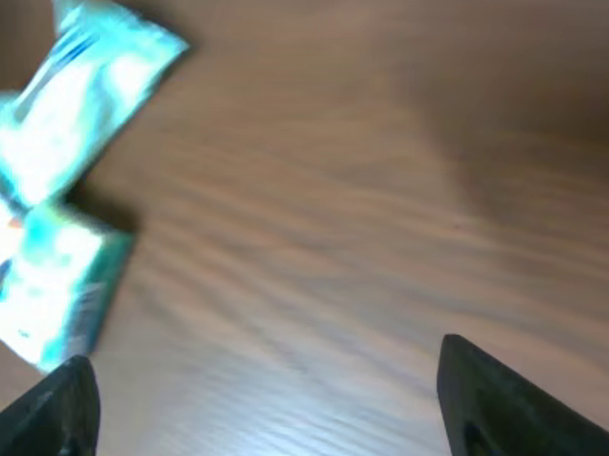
Query: how far apart point (240,399) and point (362,74)
Report lengths in cm. Answer in JSON.
Result: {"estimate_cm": 16.0}
Query: How far from the camera would you say point (399,163) is, in cm? Answer in JSON.
Result: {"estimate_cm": 21.9}
Query: Is point (508,300) at a shallower depth than point (202,415)? Answer in JSON.
Result: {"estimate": true}
Query: What's the z-distance of point (336,446) from the camera, in cm? Answer in JSON.
Result: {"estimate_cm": 21.7}
Query: If I'm looking through this camera, how far away is point (282,206), in cm? Answer in JSON.
Result: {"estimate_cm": 23.4}
Query: How far away does point (362,74) sit from the point where this was shot, in cm? Answer in JSON.
Result: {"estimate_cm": 22.8}
Query: How much is the distance from point (282,206) to point (336,446), in cm? Answer in JSON.
Result: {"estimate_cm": 10.7}
